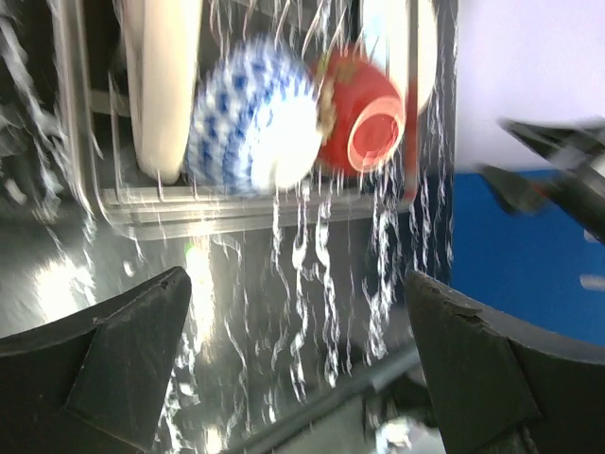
The direct distance between the surface at (129, 213) and the surface at (288, 94) works out to 15 cm.
From where the picture was taken, the surface at (231, 289) is about 36 cm away.
Measured from the camera, the surface at (288, 94) is 24 cm away.
The surface at (35, 145) has a depth from the camera of 24 cm.
Of the surface at (369, 251) and the surface at (107, 70), the more distant from the viewpoint is the surface at (369, 251).
The distance between the lens and the surface at (129, 213) is 28 cm.
Looking through the camera, the surface at (71, 153) is about 25 cm away.
